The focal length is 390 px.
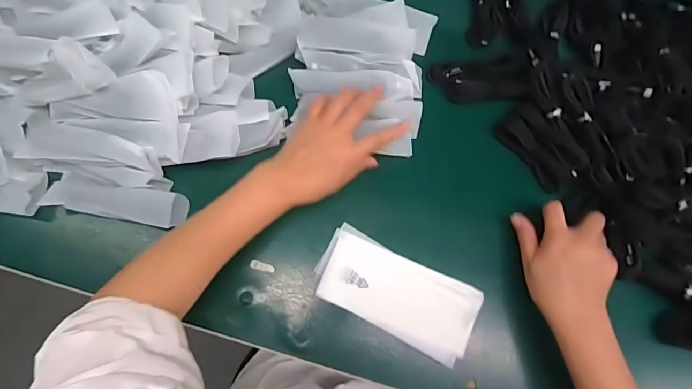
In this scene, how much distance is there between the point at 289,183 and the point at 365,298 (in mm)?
157

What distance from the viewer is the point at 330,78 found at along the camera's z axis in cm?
48.6

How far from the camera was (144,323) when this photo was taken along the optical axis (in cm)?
31.2

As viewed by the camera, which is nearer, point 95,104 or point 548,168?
point 95,104

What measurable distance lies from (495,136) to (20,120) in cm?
57.4

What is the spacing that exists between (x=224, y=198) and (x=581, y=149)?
0.418m

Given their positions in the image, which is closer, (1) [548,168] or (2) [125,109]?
(2) [125,109]

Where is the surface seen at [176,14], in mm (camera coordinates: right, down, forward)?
(-191, -202, 438)

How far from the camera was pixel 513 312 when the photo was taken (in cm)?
48.4

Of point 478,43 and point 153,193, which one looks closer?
point 153,193

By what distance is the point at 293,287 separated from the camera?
17.73 inches

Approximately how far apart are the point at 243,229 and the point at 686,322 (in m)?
0.494

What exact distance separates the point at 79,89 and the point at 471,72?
45.6 centimetres

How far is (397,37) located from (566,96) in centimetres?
21.8

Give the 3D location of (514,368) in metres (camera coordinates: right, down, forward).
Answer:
(0.200, 0.207, 0.461)

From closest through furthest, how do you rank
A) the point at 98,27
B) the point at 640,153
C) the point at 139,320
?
the point at 139,320
the point at 98,27
the point at 640,153

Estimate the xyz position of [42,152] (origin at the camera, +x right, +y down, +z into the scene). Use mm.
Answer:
(-346, -48, 438)

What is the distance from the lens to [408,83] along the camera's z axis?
1.618 feet

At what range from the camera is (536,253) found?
429 mm

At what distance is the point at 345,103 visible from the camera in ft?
1.410

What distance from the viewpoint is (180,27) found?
0.443 meters

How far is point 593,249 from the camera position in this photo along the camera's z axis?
1.334 feet

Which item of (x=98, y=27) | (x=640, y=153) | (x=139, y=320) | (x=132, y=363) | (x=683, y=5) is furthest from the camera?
(x=683, y=5)
